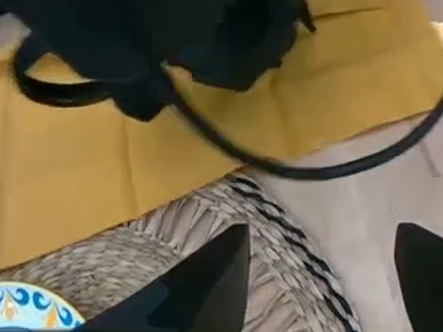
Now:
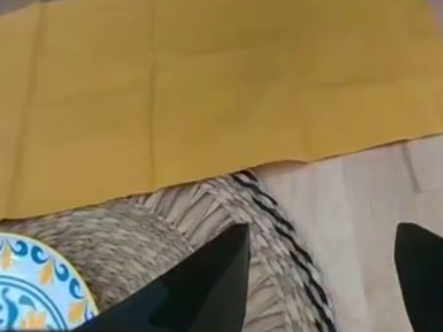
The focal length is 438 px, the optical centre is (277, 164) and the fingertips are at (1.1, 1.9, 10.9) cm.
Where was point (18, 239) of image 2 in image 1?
[17, 287]
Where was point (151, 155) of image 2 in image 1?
[129, 181]
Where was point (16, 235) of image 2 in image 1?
[15, 283]
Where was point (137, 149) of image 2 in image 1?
[114, 178]
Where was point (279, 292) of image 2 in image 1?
[298, 308]
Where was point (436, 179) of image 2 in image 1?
out of view
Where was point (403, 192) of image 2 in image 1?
[420, 179]
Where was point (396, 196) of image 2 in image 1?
[414, 185]
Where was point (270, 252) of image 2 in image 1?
[283, 265]
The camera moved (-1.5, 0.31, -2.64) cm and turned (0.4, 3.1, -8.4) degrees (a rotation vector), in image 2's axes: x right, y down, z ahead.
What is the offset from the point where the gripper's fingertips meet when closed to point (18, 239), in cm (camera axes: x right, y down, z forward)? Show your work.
Match in image 1: (17, 287)
Lens distortion: small
Corrected for the turn = (17, 287) rotated by (-0.4, -3.1, 8.4) degrees = (-33, 252)
Parallax in x = -33 − 18 = -51 px
Pixels from centre = -33 − 277 = -310 px
Depth = (focal length × move right − pixels from centre × move ahead) / parallax = (438 × (-1.5) − (-310) × (-2.64)) / (-51) = (-657 − 818.4) / (-51) = -1475.4 / (-51) = 28.9 cm
Right of the camera ≈ -17.2 cm
Down from the camera ≈ 5.0 cm
Offset = (right, down, depth) − fingertips = (-17.2, 5.0, 28.9) − (1.1, 1.9, 10.9) = (-18.3, 3.1, 18.0) cm
Between the fingers? no
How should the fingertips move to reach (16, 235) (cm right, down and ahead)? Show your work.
Match in image 1: (15, 283)
Lens distortion: small
Corrected for the turn = (15, 283) rotated by (-0.4, -3.1, 8.4) degrees = (-34, 248)
Parallax in x = -34 − 16 = -50 px
Pixels from centre = -34 − 277 = -311 px
Depth = (focal length × move right − pixels from centre × move ahead) / parallax = (438 × (-1.5) − (-311) × (-2.64)) / (-50) = (-657 − 821.04) / (-50) = -1478.04 / (-50) = 29.6 cm
Right of the camera ≈ -17.8 cm
Down from the camera ≈ 4.9 cm
Offset = (right, down, depth) − fingertips = (-17.8, 4.9, 29.6) − (1.1, 1.9, 10.9) = (-18.9, 3.0, 18.7) cm
Between the fingers? no
